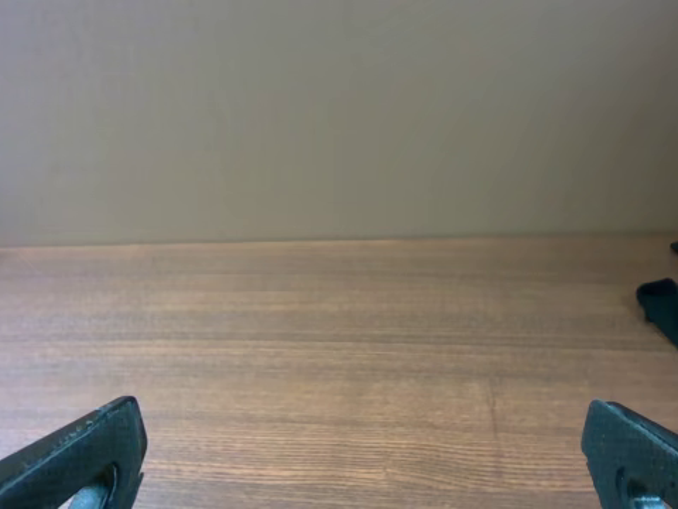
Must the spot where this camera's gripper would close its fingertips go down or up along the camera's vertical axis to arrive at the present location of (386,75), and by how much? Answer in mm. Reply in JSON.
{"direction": "up", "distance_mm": 241}

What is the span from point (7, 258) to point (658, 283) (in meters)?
0.823

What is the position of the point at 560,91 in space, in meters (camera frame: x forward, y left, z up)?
(0.511, -0.257, 0.190)

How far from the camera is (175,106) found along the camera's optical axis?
0.574 meters

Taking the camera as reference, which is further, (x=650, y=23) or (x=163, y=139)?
(x=163, y=139)

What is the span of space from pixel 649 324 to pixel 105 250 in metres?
0.679

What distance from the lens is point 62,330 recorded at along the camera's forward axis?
491 millimetres

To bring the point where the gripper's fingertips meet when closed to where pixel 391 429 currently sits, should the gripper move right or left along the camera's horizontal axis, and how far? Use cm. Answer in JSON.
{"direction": "right", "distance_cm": 3.2}

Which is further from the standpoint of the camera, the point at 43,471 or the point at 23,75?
the point at 23,75

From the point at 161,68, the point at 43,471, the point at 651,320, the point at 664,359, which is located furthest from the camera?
the point at 161,68

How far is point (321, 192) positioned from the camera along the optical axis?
24.05 inches

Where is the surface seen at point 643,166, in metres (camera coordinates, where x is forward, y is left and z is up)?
(0.543, -0.382, 0.111)

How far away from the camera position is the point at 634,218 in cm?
57.9

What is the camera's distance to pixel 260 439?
1.100 ft

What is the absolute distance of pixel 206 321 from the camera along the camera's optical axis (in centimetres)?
48.3

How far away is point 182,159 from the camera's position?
1.995ft

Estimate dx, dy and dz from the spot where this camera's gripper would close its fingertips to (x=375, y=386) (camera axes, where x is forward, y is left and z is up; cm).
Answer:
(27.7, -2.3, -7.3)

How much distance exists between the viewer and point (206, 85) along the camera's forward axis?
55.6cm

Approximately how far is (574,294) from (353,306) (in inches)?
9.19

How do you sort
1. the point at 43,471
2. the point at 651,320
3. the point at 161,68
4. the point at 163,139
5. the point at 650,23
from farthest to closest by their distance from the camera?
the point at 163,139 → the point at 161,68 → the point at 650,23 → the point at 651,320 → the point at 43,471

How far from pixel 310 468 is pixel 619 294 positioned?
0.362m

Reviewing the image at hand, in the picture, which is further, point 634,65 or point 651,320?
point 634,65

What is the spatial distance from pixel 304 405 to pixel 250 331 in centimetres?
12.2

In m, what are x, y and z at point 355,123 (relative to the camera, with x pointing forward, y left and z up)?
(0.559, -0.021, 0.159)

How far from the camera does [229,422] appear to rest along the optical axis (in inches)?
13.89

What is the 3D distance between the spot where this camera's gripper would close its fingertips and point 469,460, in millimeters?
243

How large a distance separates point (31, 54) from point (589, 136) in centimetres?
67.1
